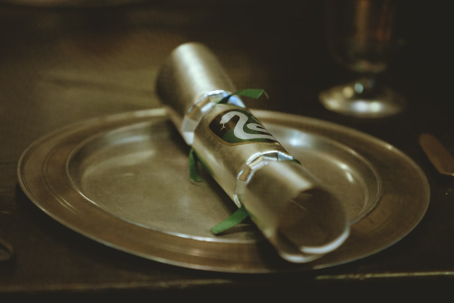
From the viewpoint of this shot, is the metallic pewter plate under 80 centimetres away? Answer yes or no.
Yes
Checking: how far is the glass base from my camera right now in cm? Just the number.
66.2
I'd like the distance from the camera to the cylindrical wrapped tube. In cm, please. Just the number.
42.5
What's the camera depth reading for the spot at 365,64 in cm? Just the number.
65.2
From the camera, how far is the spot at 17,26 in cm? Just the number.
85.7
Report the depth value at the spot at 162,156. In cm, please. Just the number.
53.4
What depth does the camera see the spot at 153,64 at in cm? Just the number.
77.1
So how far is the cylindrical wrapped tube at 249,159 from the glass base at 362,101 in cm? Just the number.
26.9
